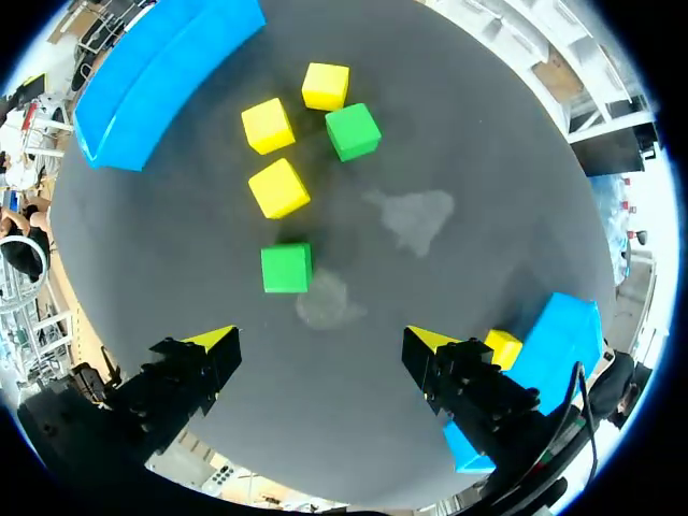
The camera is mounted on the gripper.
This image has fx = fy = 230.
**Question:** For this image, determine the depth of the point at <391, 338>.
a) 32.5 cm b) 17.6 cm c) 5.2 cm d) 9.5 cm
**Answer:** b) 17.6 cm

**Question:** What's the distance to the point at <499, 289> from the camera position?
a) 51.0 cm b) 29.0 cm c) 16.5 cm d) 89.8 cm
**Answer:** c) 16.5 cm

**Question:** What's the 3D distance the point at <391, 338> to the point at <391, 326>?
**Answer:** 1.1 cm

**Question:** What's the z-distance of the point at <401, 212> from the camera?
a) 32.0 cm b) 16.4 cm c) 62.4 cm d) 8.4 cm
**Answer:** b) 16.4 cm

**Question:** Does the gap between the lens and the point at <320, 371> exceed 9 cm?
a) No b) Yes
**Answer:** b) Yes

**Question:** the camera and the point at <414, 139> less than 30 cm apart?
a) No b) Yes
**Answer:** b) Yes

